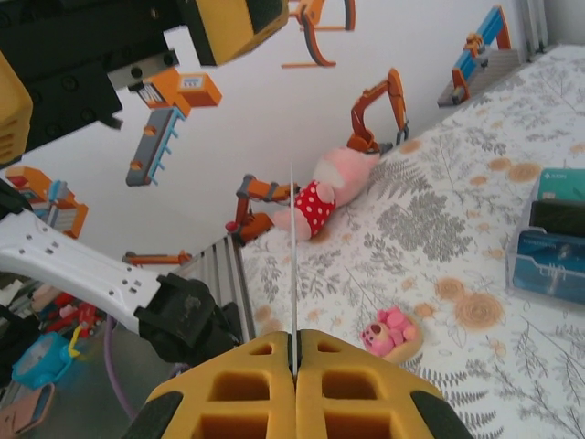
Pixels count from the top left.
What is the distance between the camera and the surface at <430, 165>? Reply in plain English.
The surface at <430, 165> sits 59.0 cm from the camera.
Could you estimate how far the surface at <205, 153> is from the camera? Reply in plain English.
By my estimate, the surface at <205, 153> is 68.1 cm from the camera.
What distance separates the surface at <38, 423> from the camera? Reply in plain English.
In this image, the depth of the surface at <38, 423> is roughly 61.8 cm.
